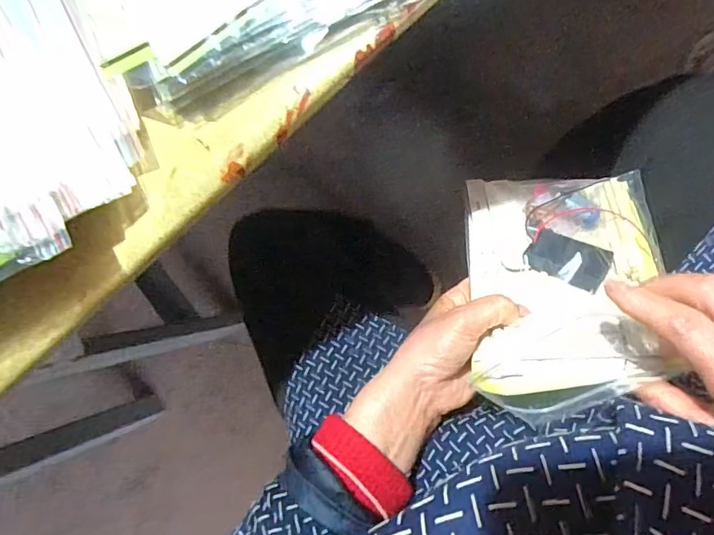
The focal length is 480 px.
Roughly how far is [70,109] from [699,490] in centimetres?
31.3

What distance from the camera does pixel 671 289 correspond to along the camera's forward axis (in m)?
0.242

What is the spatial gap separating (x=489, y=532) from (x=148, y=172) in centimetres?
24.4

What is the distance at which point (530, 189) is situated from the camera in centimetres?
41.3

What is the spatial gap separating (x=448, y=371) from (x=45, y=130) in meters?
0.269

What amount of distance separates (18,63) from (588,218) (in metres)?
0.374

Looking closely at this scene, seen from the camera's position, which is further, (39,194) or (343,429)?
(343,429)

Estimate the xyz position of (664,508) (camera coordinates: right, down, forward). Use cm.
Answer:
(9.0, 7.1, 13.2)

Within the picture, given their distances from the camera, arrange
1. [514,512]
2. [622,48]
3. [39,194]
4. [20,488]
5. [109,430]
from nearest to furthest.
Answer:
1. [514,512]
2. [39,194]
3. [622,48]
4. [20,488]
5. [109,430]

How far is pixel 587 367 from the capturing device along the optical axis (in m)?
0.308

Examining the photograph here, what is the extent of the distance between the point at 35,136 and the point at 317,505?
25.2cm

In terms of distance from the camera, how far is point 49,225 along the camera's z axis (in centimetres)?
24.8

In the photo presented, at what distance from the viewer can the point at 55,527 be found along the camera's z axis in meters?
1.073

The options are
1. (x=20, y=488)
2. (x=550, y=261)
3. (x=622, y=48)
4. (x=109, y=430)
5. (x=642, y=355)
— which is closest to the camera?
(x=642, y=355)

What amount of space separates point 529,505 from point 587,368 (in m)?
0.190

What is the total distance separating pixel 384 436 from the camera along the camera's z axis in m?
0.323

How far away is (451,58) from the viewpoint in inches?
35.61

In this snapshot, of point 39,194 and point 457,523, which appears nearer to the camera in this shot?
point 457,523

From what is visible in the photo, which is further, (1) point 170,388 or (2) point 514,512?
(1) point 170,388

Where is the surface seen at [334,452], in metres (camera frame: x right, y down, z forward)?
(-0.014, 0.120, 0.316)

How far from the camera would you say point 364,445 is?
1.040ft

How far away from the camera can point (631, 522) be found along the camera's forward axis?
5.10 inches

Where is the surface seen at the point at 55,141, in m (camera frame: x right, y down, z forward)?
(-0.149, -0.063, 0.255)
